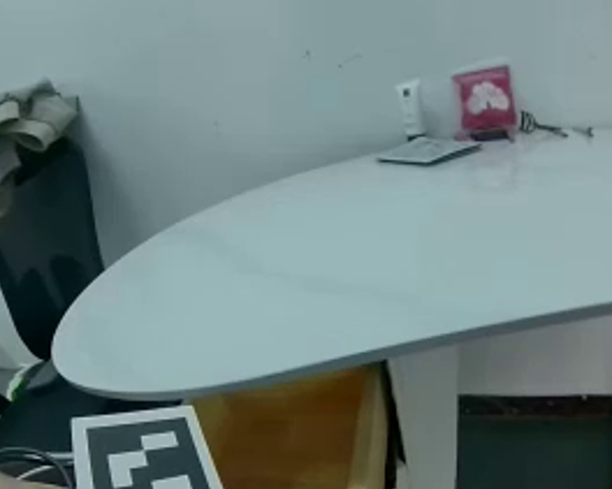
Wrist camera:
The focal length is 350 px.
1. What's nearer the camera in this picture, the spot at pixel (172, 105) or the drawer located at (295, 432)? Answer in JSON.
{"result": "drawer located at (295, 432)"}
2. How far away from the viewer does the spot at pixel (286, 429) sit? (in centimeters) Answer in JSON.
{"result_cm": 40.1}
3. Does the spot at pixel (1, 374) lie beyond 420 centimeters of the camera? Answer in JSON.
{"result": false}
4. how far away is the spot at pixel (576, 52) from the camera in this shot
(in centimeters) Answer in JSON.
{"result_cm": 49.1}
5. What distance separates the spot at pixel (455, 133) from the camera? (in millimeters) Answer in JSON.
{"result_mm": 613}
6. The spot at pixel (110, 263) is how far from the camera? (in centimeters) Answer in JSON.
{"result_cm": 106.3}
